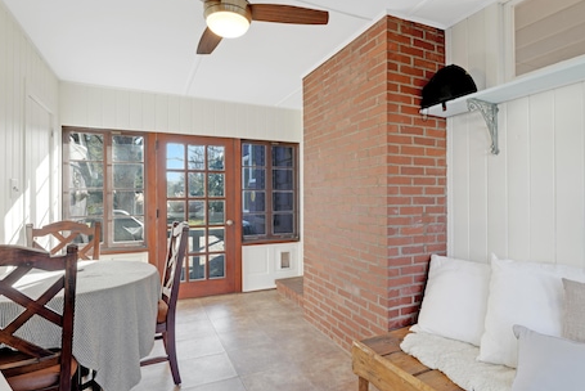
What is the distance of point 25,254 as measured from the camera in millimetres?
1390

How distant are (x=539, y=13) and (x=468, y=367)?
7.05ft

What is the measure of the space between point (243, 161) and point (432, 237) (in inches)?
110

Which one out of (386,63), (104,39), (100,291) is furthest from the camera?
(104,39)

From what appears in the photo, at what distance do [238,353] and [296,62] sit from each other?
2.57 metres

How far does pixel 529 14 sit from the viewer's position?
82.7 inches

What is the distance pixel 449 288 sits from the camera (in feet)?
6.86

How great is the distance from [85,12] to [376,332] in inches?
117

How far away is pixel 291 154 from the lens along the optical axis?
4812mm

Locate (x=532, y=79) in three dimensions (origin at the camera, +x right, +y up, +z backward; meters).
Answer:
(1.28, 0.62, -1.73)

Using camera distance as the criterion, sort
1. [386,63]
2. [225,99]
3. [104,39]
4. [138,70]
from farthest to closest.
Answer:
[225,99]
[138,70]
[104,39]
[386,63]

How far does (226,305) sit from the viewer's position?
156 inches

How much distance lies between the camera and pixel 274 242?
15.2 feet

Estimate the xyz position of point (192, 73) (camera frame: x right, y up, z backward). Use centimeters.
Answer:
(-100, 122, -347)

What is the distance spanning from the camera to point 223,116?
4.41 metres

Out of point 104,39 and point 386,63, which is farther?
point 104,39

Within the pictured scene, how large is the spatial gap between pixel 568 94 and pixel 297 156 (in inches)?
132

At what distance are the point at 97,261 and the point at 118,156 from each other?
188cm

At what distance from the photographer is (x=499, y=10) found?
7.02 feet

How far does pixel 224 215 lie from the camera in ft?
14.6

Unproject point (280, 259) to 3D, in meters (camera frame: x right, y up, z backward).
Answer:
(-0.14, -0.87, -4.68)

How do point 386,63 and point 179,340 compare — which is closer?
point 386,63

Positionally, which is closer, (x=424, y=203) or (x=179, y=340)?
(x=424, y=203)
